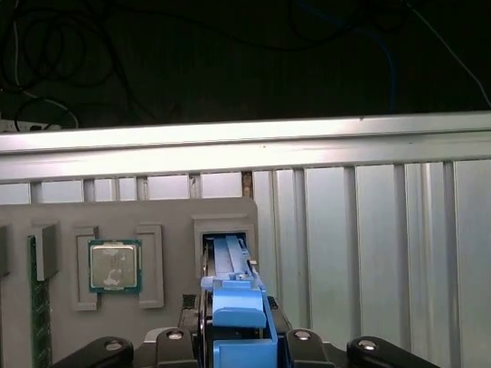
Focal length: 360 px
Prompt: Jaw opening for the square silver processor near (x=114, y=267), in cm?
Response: 4 centimeters.

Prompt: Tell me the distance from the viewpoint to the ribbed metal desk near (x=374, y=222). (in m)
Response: 0.28 meters.

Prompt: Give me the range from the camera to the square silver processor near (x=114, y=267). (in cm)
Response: 25 centimeters.

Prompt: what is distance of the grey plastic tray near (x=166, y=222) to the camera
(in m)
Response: 0.26 meters.

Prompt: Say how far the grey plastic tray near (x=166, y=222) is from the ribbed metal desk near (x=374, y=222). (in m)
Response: 0.16 meters.

